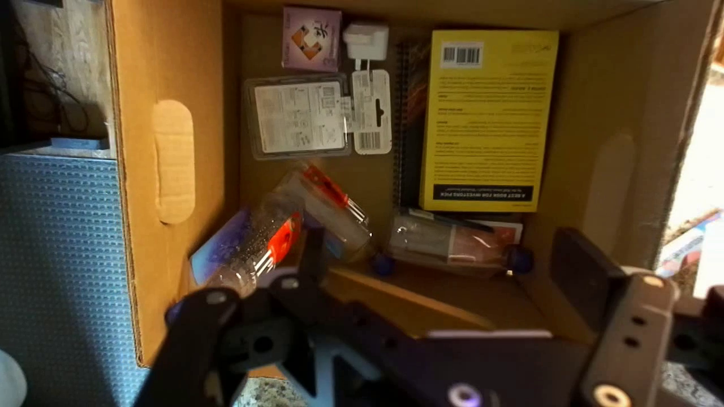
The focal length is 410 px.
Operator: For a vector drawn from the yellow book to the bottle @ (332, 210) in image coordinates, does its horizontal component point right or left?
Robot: Left.
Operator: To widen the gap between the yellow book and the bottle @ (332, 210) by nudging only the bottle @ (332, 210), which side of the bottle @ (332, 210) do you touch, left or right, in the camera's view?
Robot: Right.
